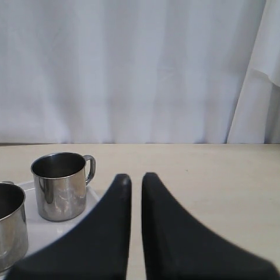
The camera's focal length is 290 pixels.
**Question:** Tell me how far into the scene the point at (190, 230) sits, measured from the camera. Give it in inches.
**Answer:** That's 2.9 inches.

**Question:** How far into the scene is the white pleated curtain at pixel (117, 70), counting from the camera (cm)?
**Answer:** 64.8 centimeters from the camera.

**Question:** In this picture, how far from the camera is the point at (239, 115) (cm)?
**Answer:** Close to 74.0 centimeters.

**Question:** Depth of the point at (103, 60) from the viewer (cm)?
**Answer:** Depth: 63.4 centimeters.

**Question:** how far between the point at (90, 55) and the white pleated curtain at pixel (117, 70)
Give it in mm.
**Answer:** 68 millimeters or so.

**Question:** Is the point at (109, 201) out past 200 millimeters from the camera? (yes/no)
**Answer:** no

